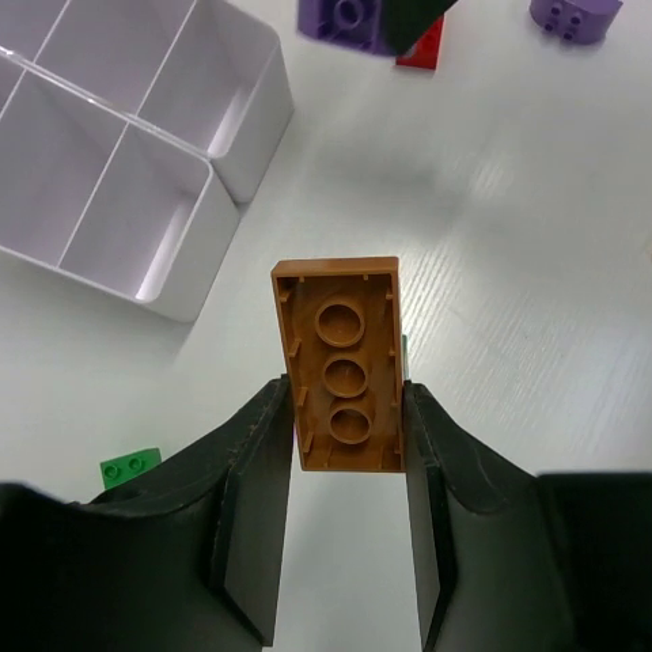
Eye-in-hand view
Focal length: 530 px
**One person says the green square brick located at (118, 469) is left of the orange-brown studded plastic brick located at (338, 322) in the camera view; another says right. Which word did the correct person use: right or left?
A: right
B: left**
B

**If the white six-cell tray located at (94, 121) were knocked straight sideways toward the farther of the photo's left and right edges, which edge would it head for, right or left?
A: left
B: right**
B

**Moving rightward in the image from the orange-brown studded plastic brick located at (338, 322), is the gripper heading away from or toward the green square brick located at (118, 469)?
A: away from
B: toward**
A

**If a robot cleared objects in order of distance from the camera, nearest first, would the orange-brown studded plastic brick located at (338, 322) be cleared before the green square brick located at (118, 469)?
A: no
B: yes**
B

